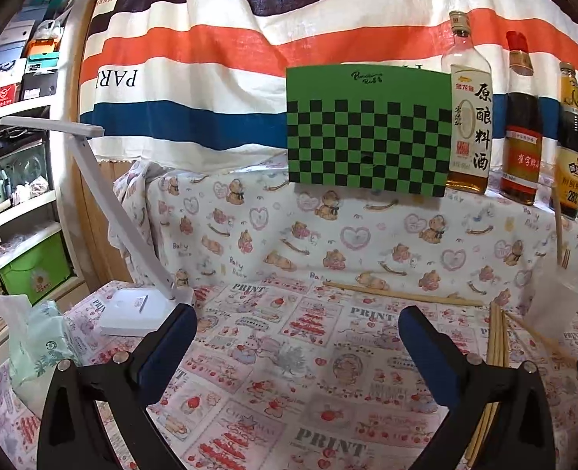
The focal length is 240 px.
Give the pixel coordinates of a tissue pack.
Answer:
[36,347]

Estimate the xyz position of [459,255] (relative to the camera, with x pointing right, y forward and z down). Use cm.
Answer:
(21.0, 24.1, 2.5)

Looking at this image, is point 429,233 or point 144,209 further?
point 144,209

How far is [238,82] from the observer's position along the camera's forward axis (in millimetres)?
280

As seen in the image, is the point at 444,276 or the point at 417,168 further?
the point at 444,276

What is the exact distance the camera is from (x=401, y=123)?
7.68 inches

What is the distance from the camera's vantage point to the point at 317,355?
211mm

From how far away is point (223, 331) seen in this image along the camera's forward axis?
0.815 ft

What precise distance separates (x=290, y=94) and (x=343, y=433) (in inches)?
12.37

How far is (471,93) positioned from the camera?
183 millimetres

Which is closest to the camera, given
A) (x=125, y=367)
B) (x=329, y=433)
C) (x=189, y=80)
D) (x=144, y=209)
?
(x=125, y=367)

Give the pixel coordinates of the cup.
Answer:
[554,302]

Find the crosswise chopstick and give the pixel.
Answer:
(402, 294)

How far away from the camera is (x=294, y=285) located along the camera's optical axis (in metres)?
0.327

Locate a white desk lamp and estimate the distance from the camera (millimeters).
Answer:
[130, 316], 231 millimeters

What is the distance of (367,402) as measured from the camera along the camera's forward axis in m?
0.156

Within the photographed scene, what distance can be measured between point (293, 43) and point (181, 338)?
0.352 m

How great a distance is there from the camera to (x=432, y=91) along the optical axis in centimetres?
16.8

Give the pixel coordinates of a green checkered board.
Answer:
(369, 133)

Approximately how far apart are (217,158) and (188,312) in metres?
0.285

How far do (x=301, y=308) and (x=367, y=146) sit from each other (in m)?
0.199

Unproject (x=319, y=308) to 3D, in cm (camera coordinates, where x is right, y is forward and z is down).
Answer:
(3.7, 27.9, 8.9)
